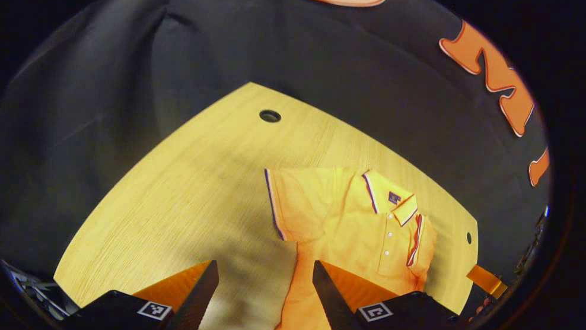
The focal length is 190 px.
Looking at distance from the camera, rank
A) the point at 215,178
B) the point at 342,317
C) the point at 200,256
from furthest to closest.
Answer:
the point at 215,178, the point at 200,256, the point at 342,317

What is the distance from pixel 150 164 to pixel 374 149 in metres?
0.570

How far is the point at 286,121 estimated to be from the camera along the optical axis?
1.609ft

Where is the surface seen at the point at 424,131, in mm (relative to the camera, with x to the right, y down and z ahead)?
(379, -118, 442)

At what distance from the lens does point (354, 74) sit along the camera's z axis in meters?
0.418

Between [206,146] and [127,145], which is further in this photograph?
[127,145]

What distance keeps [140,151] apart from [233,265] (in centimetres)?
66.1

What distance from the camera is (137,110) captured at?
1.549 feet

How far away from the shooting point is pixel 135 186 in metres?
0.251

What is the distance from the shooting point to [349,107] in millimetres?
517

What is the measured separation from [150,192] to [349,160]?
0.440 meters

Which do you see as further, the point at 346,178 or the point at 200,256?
the point at 346,178

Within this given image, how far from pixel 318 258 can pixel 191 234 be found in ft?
0.682

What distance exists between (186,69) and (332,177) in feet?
1.875

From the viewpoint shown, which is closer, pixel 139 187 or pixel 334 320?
pixel 334 320

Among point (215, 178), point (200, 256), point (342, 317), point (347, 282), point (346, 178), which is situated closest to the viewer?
point (342, 317)

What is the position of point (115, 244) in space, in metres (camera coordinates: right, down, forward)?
(-0.275, 0.135, 0.174)

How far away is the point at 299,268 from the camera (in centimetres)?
25.4

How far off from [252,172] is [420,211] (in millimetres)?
452

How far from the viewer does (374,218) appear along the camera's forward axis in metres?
0.353

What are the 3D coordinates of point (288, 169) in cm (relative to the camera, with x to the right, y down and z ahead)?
(-0.9, 1.0, 38.3)

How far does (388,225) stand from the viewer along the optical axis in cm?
35.3

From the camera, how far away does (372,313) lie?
0.059 m
